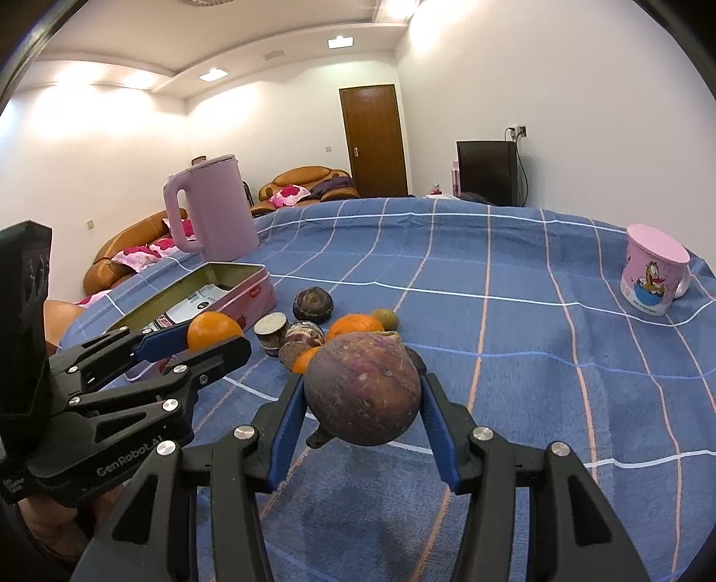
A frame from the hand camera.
Question: Could you tell me whether the purple fruit would fit into a gap 10 centimetres wide? (Y/N)
Answer: Y.

Question: How far off is the purple fruit from whoever took this picture? [centimeters] Round it. Spell it out.
Answer: Nine centimetres.

